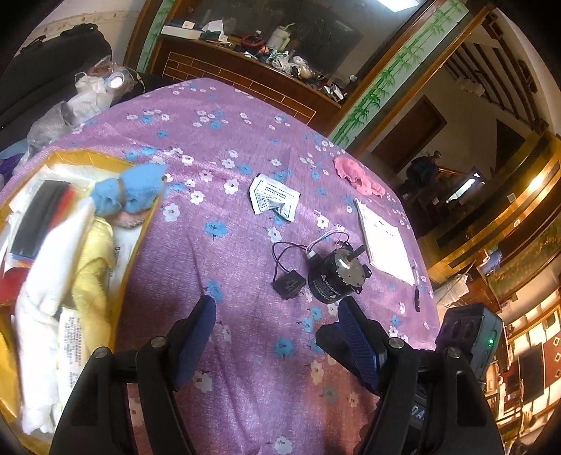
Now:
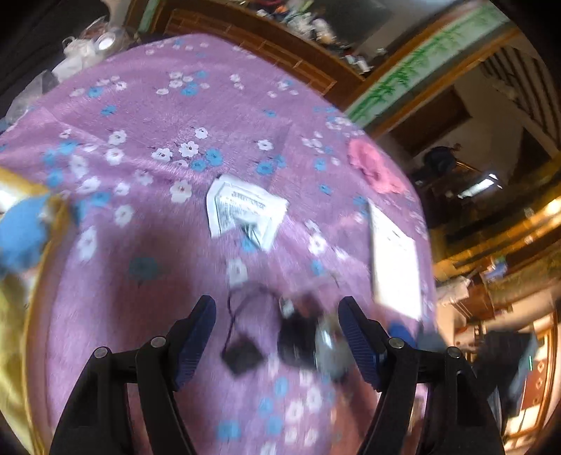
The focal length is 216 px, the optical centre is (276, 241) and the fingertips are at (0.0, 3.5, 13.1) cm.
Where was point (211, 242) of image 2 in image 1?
[256, 217]
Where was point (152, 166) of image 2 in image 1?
[214, 168]
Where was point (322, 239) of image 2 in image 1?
[326, 219]
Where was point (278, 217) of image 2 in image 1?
[295, 204]
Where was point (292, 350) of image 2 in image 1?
[320, 283]
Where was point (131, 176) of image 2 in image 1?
[198, 175]
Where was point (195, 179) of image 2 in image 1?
[241, 178]
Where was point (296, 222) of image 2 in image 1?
[307, 208]
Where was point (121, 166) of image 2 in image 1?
[192, 167]
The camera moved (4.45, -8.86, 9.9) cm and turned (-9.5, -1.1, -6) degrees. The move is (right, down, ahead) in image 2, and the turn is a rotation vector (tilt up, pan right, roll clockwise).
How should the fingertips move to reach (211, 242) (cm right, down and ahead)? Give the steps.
In image 1: (256, 217)
Lens distortion: small
With the camera's turn undone = (256, 217) rotated by (9.5, 1.1, 6) degrees = (264, 178)
Shift in y = 178 - 242 = -64 px
Pixels from centre = 178 - 241 = -63 px
Depth = (focal length × move down - pixels from centre × move ahead) / shift = (216 × (-8.86) - (-63) × 9.9) / (-64) = (-1913.76 - (-623.7)) / (-64) = -1290.06 / (-64) = 20.2 cm
Right of the camera ≈ -6.3 cm
Down from the camera ≈ 0.1 cm
From the fingertips = (right, down, depth) - fingertips = (-6.3, 0.1, 20.2) - (0.0, 3.5, 13.1) = (-6.3, -3.4, 7.1) cm
Between the fingers? no
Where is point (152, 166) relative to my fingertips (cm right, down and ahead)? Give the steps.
In image 1: (214, 168)
Lens distortion: too large to triangulate
Depth by eye ≈ 16.7 cm
Right of the camera ≈ -11.5 cm
Down from the camera ≈ -7.0 cm
From the fingertips = (right, down, depth) - fingertips = (-11.5, -7.0, 16.7) - (0.0, 3.5, 13.1) = (-11.5, -10.5, 3.6) cm
Between the fingers? no
